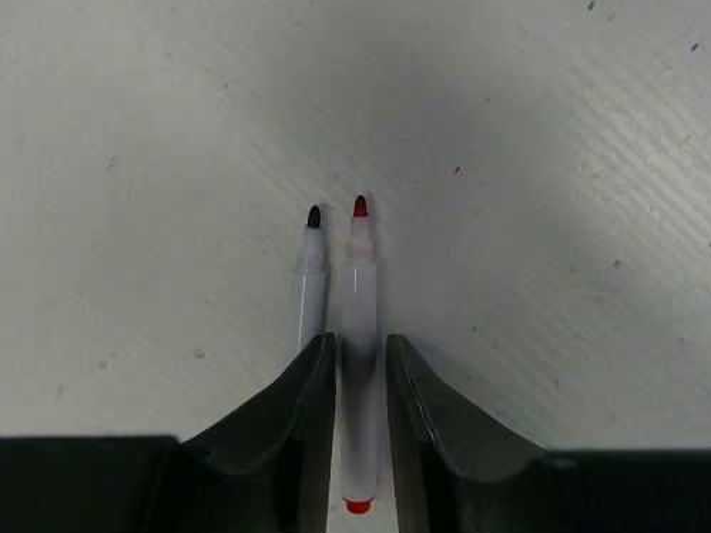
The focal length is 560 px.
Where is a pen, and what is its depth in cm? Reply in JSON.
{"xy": [358, 275], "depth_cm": 14.9}
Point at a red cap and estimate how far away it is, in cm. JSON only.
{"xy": [355, 506], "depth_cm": 16.4}
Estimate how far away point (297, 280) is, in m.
0.155
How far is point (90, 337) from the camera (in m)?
0.179
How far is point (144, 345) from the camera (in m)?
0.174
